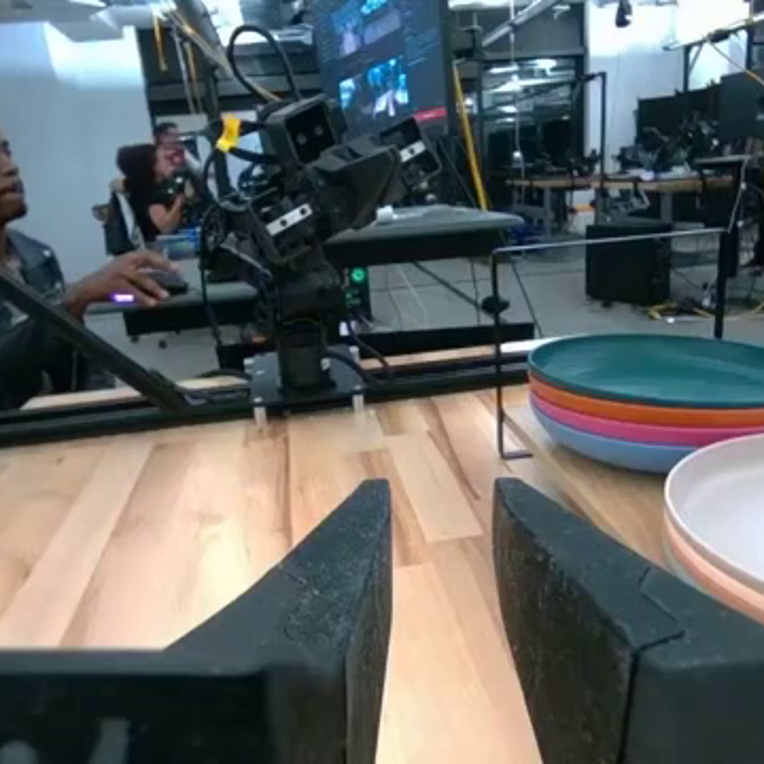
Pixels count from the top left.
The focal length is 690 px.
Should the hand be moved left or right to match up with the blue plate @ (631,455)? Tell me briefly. Right.
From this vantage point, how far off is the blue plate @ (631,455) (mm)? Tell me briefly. Somewhere near 425 millimeters.
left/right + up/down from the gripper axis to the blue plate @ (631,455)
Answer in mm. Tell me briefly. The gripper should go 141 millimeters right and 134 millimeters down.
